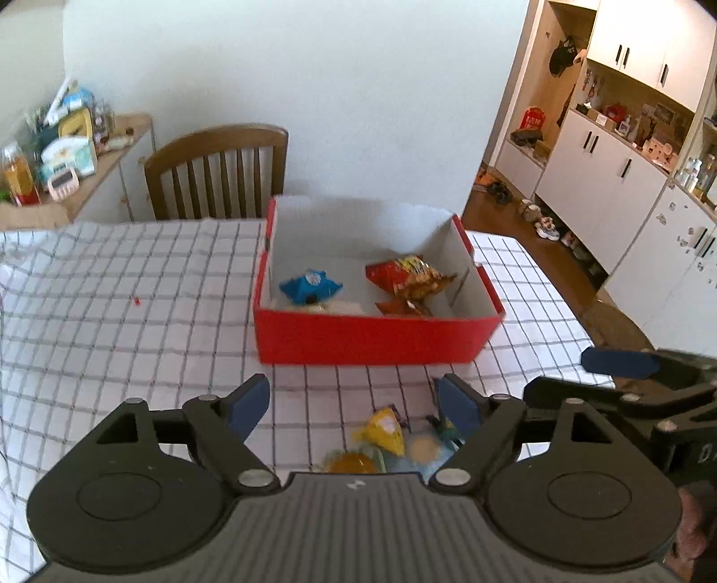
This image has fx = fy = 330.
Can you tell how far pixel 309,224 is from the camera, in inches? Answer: Roughly 19.3 inches.
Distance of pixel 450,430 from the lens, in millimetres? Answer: 327 millimetres or so.
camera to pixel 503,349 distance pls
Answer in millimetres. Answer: Estimated at 464 millimetres.
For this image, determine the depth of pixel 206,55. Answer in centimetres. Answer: Roughly 78.0 centimetres.
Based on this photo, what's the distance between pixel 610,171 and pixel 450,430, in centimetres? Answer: 226.5 centimetres
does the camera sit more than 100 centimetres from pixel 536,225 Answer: Yes.
